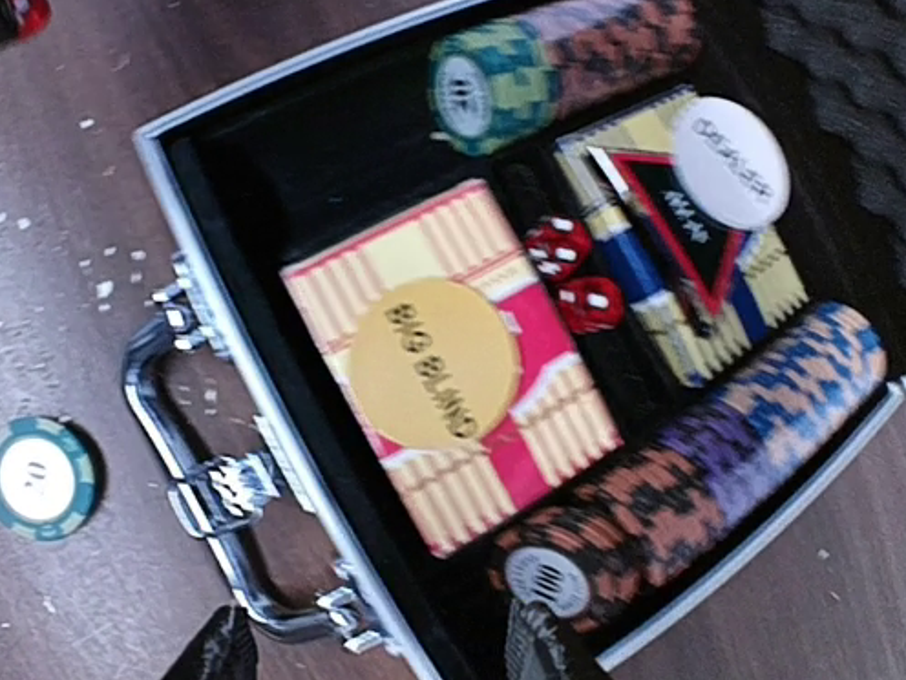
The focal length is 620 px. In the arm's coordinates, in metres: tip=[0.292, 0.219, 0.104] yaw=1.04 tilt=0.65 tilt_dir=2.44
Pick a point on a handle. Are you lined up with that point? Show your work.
Handle: pixel (210, 474)
Spot straight below the gripper: (355, 566)
Gap right in the image ≈ -0.039 m
Gap up in the image ≈ 0.023 m
Image right, in the arm's axes = (cos(yaw), sin(yaw)) = (cos(1.04), sin(1.04)) = (0.506, 0.862)
Image up, in the arm's axes = (-sin(yaw), cos(yaw)) = (-0.862, 0.506)
Move = gap right · image right + gap up · image up = -0.039 · (0.506, 0.862) + 0.023 · (-0.862, 0.506) = (-0.040, -0.022) m
New position = tip + move = (0.292, 0.219) + (-0.040, -0.022) = (0.252, 0.197) m
Length of the move = √((-0.040)² + (-0.022)²) = 0.046 m
Lined up (within 0.02 m)? 0.046 ≥ 0.02, so no
